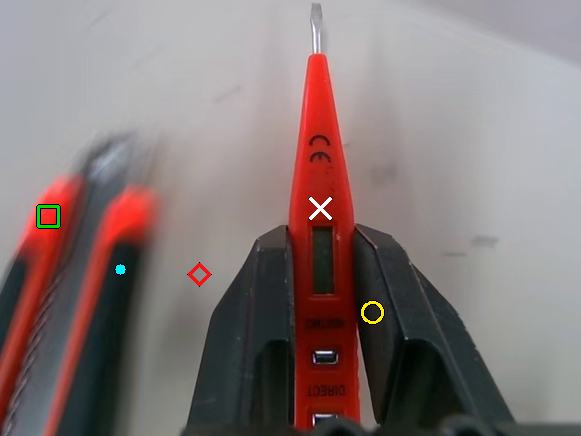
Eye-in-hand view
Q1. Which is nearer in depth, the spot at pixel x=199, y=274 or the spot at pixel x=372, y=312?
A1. The spot at pixel x=372, y=312.

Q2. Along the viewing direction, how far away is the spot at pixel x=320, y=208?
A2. 88 millimetres.

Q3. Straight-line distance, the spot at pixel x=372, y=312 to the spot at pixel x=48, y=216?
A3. 88 millimetres.

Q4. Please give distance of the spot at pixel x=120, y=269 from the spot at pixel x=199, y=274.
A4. 21 millimetres.

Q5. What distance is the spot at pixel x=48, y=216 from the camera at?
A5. 98 millimetres.

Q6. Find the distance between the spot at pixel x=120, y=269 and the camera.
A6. 96 millimetres.

